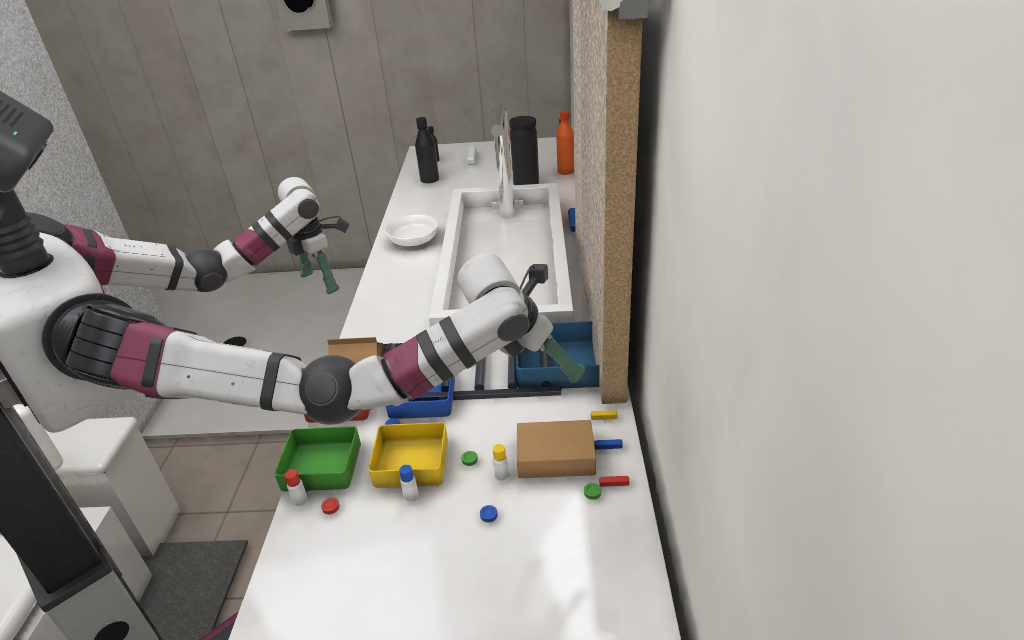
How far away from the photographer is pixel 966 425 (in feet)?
1.029

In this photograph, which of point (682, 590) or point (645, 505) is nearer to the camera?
point (682, 590)

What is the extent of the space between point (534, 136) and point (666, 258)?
4.158 feet

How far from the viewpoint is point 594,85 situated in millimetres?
1181

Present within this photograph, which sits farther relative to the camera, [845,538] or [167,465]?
[167,465]

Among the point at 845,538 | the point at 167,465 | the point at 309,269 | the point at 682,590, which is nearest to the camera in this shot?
the point at 845,538

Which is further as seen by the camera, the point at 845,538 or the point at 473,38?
the point at 473,38

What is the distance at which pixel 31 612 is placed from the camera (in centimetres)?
164.4

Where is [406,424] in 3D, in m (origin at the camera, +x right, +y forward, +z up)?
(-0.201, 1.283, -0.199)

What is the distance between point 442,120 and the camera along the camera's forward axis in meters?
3.213

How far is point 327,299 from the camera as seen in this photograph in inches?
131.99

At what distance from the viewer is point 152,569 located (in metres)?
2.108

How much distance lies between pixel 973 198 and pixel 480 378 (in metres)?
1.158

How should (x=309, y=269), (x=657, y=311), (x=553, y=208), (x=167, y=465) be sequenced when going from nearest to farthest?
1. (x=657, y=311)
2. (x=309, y=269)
3. (x=553, y=208)
4. (x=167, y=465)

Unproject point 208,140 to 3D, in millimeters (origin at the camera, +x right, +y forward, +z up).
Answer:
(-1479, 3275, 875)

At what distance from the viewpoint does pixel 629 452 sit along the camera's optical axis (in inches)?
49.08

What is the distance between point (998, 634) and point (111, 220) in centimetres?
283.4

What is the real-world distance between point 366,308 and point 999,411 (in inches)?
60.54

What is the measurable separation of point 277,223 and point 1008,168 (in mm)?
1279

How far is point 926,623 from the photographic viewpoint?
356mm

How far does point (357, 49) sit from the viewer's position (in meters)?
3.031

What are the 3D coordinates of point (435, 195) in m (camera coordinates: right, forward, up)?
(-0.258, 2.263, 0.419)

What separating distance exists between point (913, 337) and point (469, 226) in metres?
1.727
